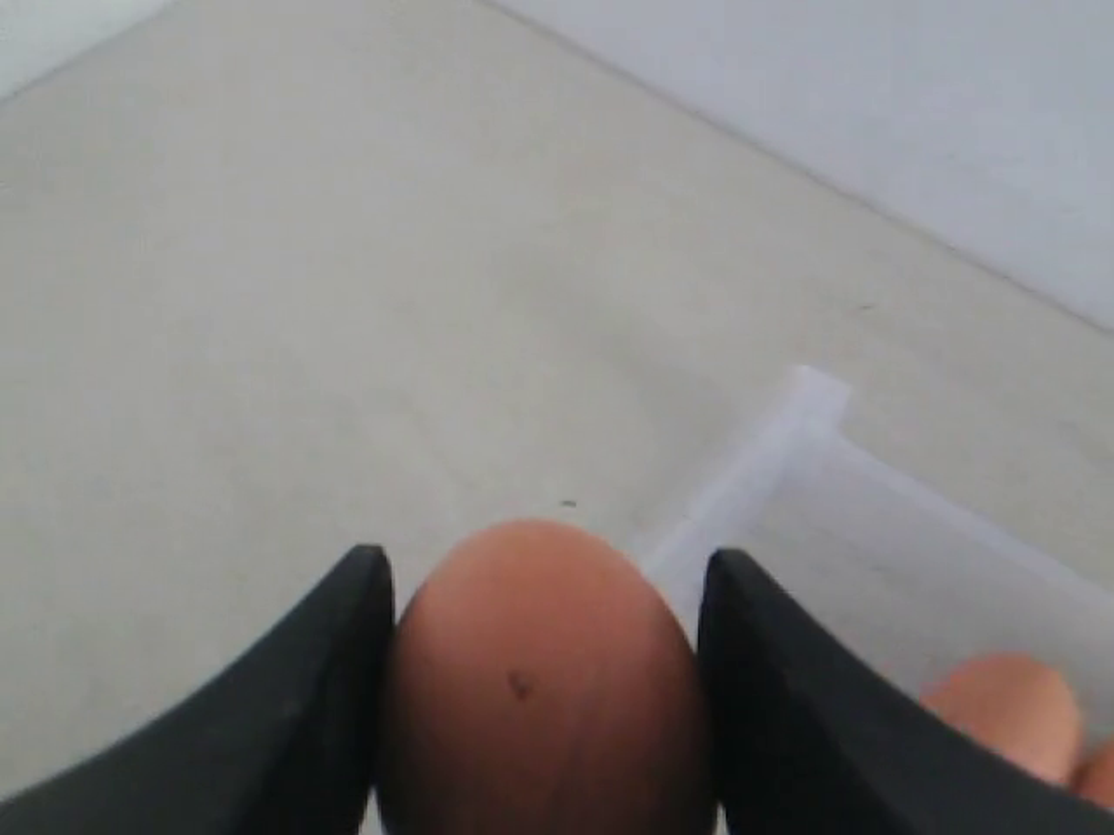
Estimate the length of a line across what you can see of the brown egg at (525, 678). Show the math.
Physical size ≈ 3.5 cm
Edge pixels: (387, 678), (697, 678)
Apparent size = 697 - 387 = 310 px
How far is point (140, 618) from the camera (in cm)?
34.1
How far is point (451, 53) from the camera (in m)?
0.52
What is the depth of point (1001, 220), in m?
0.38
